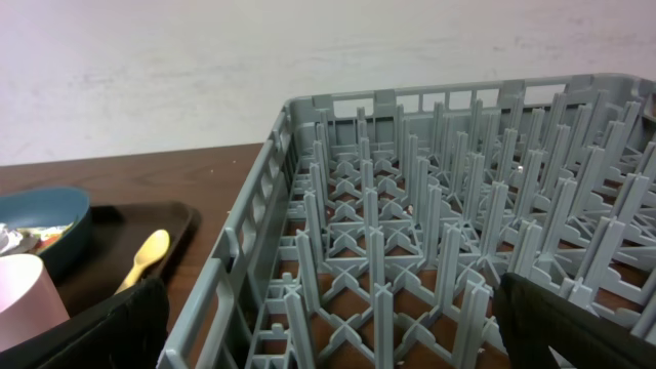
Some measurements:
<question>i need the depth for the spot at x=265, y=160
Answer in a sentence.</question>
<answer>The depth of the spot at x=265, y=160 is 340 millimetres.</answer>
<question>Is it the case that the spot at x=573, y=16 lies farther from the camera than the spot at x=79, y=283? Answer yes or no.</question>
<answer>yes</answer>
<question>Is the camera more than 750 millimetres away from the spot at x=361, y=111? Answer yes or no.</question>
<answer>no</answer>
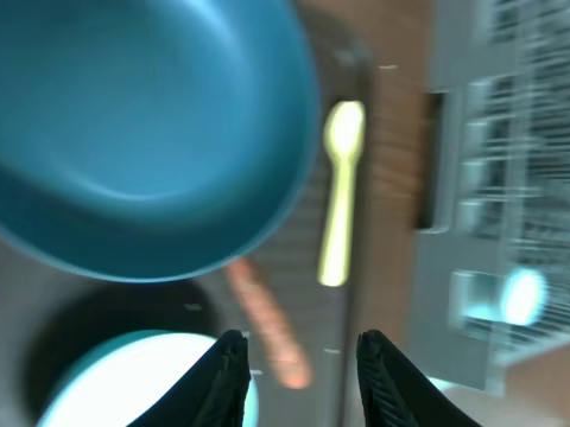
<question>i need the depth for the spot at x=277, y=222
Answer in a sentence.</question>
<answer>The depth of the spot at x=277, y=222 is 244 millimetres.</answer>
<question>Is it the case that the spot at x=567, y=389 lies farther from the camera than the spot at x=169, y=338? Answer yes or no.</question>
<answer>yes</answer>
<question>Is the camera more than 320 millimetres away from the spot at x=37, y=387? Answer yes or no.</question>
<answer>no</answer>
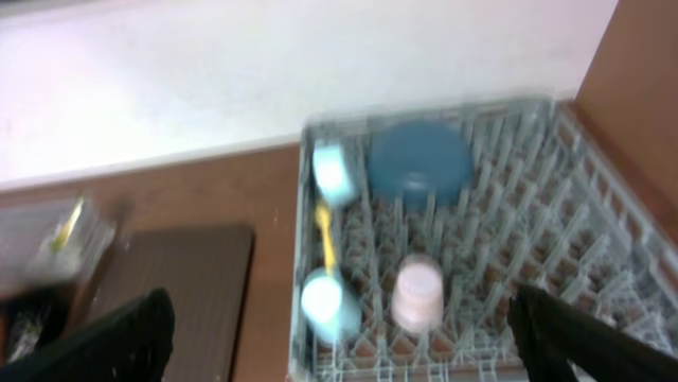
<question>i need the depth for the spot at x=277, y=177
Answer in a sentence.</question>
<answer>The depth of the spot at x=277, y=177 is 754 millimetres.</answer>
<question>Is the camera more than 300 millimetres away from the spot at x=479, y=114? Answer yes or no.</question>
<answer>yes</answer>
